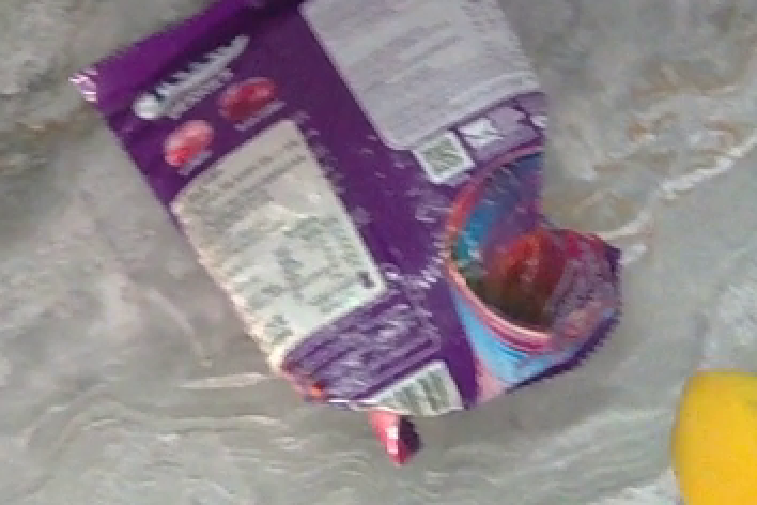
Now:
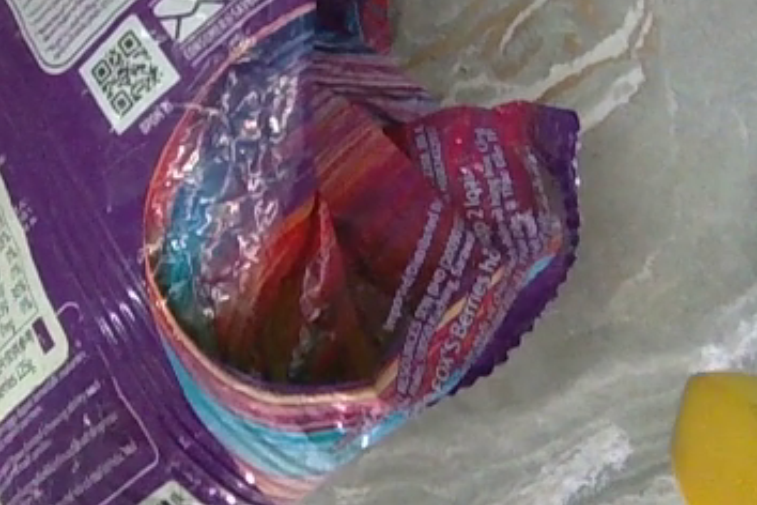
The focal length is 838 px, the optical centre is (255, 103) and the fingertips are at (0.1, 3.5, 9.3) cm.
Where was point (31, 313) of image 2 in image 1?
[358, 268]
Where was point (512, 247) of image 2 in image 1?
[603, 294]
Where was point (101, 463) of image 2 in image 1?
[401, 347]
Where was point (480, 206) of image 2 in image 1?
[586, 273]
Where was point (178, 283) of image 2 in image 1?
[464, 259]
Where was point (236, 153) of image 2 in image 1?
[501, 204]
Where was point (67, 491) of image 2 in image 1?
[376, 361]
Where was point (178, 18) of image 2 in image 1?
[474, 137]
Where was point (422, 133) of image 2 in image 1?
[552, 236]
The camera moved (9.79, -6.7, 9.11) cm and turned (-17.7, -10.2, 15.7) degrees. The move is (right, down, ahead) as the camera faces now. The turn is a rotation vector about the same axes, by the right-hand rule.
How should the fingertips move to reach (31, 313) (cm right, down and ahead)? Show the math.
In image 1: (358, 268)
Lens distortion: small
With the camera's turn undone = (358, 268) rotated by (17.7, 10.2, -15.7) degrees = (519, -46)
Shift in x = 519 - 31 = 488 px
Pixels from centre = 519 - 255 = 264 px
Depth = (focal length * move right - pixels from centre * move ahead) / shift = (838 * 9.79 - 264 * 9.11) / 488 = (8204.02 - 2405.04) / 488 = 5798.98 / 488 = 11.9 cm
Right of the camera = (x - centre x) * depth / focal length = (31 - 255) * 11.9 / 838 = -3.2 cm
Down from the camera = (y - centre y) * depth / focal length = (313 - 103) * 11.9 / 838 = 3.0 cm
From the fingertips = (right, down, depth) - fingertips = (-3.2, 3.0, 11.9) - (0.1, 3.5, 9.3) = (-3.3, -0.5, 2.6) cm
Between the fingers? no
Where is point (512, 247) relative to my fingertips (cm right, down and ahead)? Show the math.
In image 1: (603, 294)
Lens distortion: small
With the camera's turn undone = (603, 294) rotated by (17.7, 10.2, -15.7) degrees = (798, -92)
Shift in y = -92 - 247 = -339 px
Pixels from centre = -92 - 103 = -195 px
Depth = (focal length * move down - pixels from centre * move ahead) / shift = (838 * (-6.7) - (-195) * 9.11) / (-339) = (-5614.6 - (-1776.45)) / (-339) = -3838.15 / (-339) = 11.3 cm
Right of the camera = (x - centre x) * depth / focal length = (512 - 255) * 11.3 / 838 = 3.5 cm
Down from the camera = (y - centre y) * depth / focal length = (247 - 103) * 11.3 / 838 = 1.9 cm
From the fingertips = (right, down, depth) - fingertips = (3.5, 1.9, 11.3) - (0.1, 3.5, 9.3) = (3.4, -1.6, 2.0) cm
Between the fingers? no
